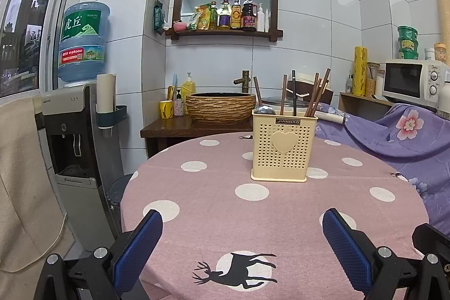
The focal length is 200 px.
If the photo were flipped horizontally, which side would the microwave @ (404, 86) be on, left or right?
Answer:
left
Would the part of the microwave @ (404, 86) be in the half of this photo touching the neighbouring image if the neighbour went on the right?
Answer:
yes
